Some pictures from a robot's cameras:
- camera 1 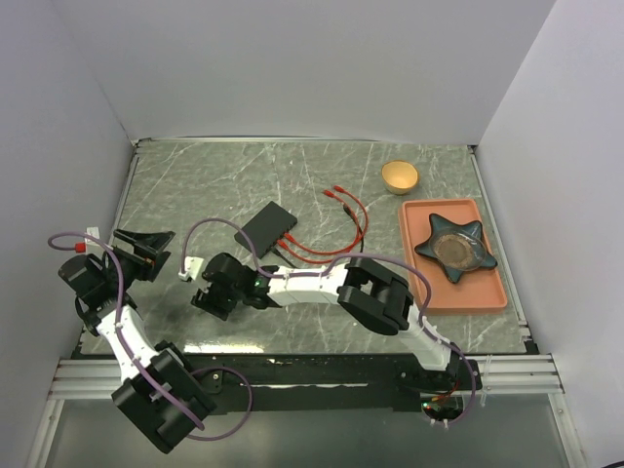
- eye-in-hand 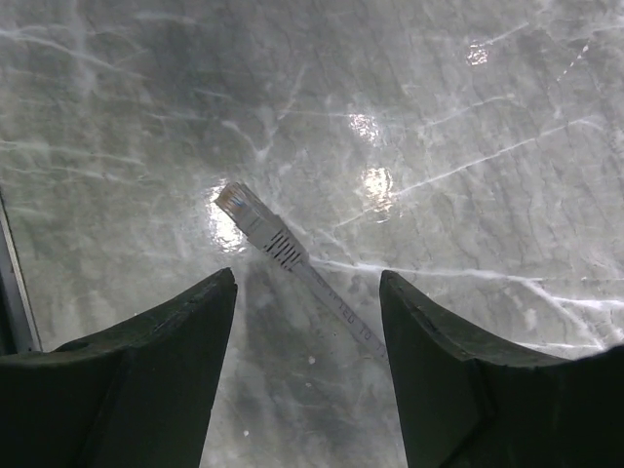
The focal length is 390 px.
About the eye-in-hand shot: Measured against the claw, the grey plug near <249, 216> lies left.
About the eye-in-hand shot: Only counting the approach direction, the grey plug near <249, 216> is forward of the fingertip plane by 3 cm.
